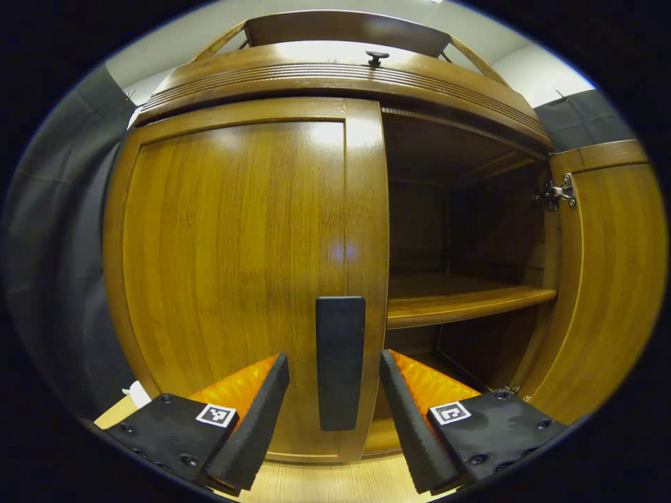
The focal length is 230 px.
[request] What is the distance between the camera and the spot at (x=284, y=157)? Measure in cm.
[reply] ~15.1 cm
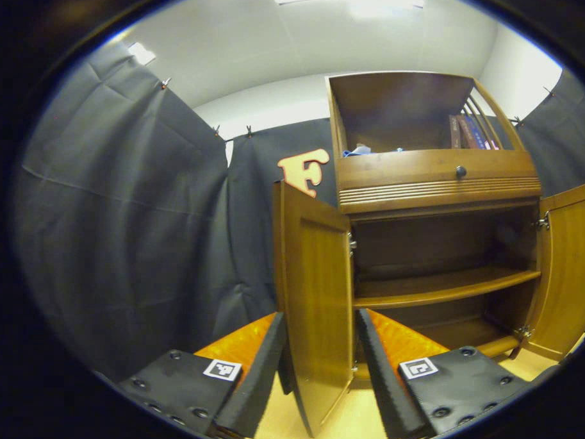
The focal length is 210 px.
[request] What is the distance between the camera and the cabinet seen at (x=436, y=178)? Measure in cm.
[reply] ~34.2 cm
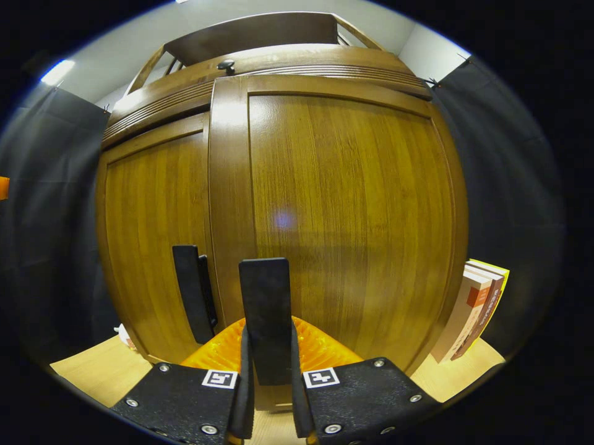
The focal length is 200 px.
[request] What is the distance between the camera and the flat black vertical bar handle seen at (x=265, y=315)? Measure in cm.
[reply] ~12.0 cm
